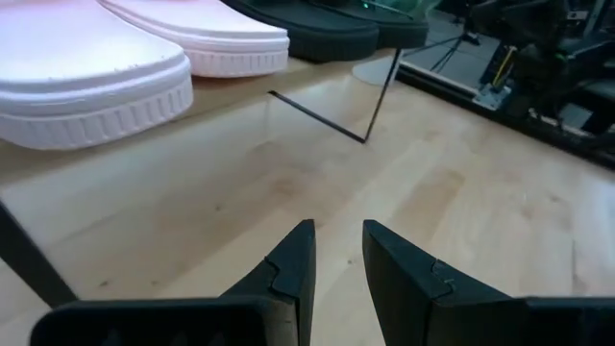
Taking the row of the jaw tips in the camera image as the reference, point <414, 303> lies below it.
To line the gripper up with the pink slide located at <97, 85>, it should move 8 cm to the left and 5 cm up.
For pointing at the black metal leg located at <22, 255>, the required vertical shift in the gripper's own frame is down.
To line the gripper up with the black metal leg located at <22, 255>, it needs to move 14 cm to the left.
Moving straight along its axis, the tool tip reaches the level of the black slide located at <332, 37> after 17 cm.
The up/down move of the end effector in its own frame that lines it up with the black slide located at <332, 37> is 7 cm up.
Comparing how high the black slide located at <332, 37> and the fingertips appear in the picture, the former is higher.
